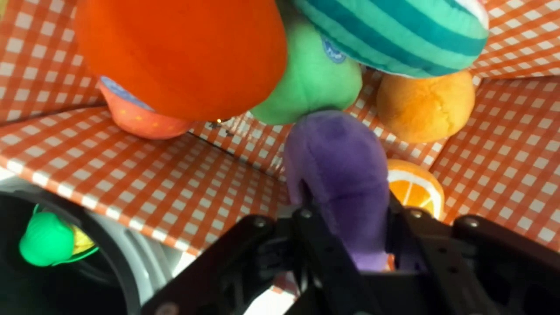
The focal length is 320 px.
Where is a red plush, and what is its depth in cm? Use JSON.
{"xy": [183, 56], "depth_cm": 10.2}
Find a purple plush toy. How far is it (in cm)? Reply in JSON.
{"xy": [339, 157], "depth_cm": 14.0}
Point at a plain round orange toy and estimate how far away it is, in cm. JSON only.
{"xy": [426, 107], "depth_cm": 18.7}
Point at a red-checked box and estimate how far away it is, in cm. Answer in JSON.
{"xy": [210, 188], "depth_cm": 18.0}
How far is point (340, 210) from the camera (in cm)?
13.4
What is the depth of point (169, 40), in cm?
9.9
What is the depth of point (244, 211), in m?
0.179
